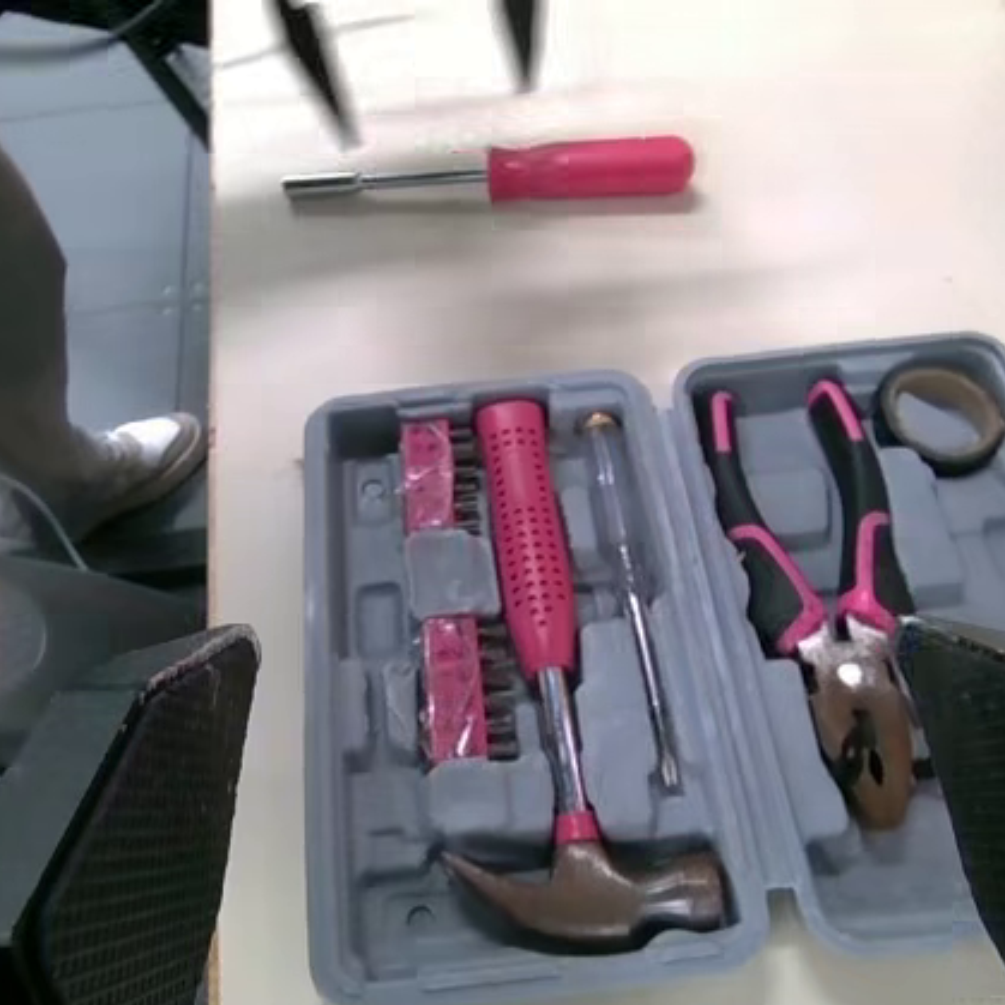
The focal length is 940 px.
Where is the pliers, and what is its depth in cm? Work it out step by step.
Pixel: (862, 718)
Opposite edges: (752, 621), (906, 583)
Size in pixels = √((906 - 752)² + (621 - 583)²) = 159 px
Actual size ≈ 4.9 cm
Depth = focal length × actual size / size in pixels = 940 × 4.9 / 159 = 29.0 cm
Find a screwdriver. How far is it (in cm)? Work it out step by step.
Pixel: (644, 166)
Opposite edges: (284, 188), (691, 164)
Size in pixels = √((691 - 284)² + (188 - 164)²) = 408 px
Actual size ≈ 17.6 cm
Depth = focal length × actual size / size in pixels = 940 × 17.6 / 408 = 40.5 cm
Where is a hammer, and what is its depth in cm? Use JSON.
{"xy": [605, 905], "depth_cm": 24.6}
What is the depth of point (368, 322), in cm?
37.4
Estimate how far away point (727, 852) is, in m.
0.251
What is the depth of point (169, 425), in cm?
115.9
